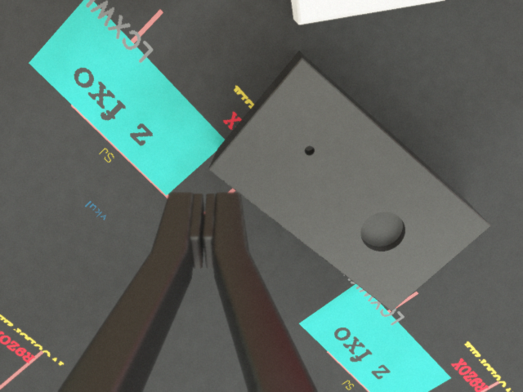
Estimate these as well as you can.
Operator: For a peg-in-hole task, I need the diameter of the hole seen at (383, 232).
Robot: 1.9 cm
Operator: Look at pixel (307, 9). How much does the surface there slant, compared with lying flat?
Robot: 0°
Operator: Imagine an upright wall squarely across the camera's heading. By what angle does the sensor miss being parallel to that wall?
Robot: 68°
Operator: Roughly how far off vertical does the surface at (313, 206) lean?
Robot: 90°
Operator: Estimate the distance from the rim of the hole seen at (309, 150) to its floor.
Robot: 0.7 cm
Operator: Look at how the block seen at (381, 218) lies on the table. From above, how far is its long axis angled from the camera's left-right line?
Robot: 40°
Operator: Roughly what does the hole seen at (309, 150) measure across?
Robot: 0.4 cm
